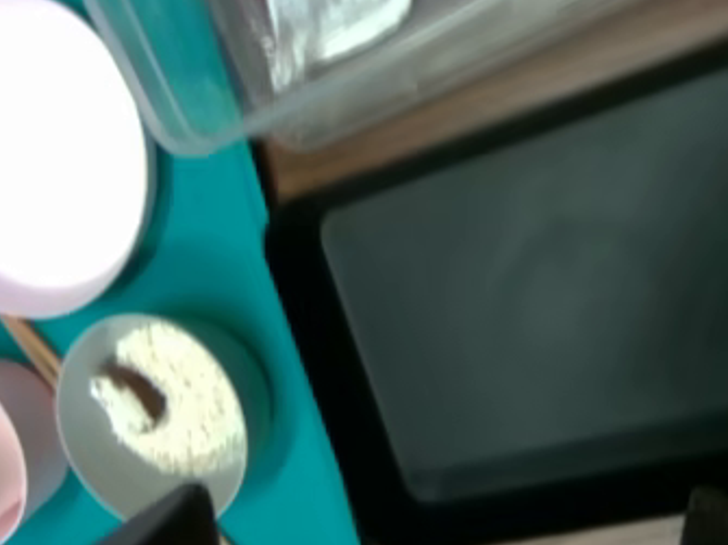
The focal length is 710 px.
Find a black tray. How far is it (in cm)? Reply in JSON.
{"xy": [613, 298], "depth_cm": 33.6}
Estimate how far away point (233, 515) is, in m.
0.426
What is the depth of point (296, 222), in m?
0.356
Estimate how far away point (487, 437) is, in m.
0.368
